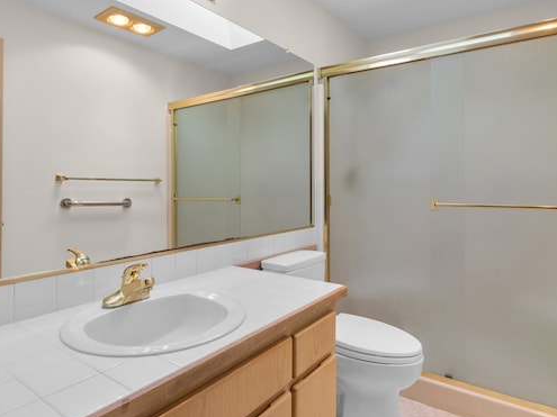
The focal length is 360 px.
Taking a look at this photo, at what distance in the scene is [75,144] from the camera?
1.03 metres

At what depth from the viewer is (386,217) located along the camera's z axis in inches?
84.9

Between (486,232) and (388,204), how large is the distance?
51 centimetres

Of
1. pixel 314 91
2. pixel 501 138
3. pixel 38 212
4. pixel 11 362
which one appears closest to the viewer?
pixel 11 362

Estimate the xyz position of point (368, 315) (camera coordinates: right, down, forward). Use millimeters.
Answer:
(547, 653, 2236)

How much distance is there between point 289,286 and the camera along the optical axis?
1249mm

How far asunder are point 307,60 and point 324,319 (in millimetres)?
1596

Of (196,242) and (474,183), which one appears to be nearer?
(196,242)

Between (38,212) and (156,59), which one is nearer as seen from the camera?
(38,212)

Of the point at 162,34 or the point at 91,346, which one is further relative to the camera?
the point at 162,34

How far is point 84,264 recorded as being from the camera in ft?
3.43

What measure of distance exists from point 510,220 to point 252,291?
1448 millimetres

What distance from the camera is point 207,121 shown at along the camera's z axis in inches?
59.6

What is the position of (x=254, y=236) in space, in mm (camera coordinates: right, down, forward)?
(-120, 138, 1768)

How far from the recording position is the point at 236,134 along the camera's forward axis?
5.69 ft

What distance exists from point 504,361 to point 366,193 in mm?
1103

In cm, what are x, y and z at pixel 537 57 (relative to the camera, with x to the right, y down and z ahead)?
(124, -72, 177)

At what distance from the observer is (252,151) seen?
1.84 meters

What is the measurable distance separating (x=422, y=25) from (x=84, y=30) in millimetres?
2419

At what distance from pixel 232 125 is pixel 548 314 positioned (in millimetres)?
1767

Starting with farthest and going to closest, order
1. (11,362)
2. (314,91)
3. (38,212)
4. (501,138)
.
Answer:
(314,91), (501,138), (38,212), (11,362)

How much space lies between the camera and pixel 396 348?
1517 millimetres

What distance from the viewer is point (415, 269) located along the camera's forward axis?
2.08m
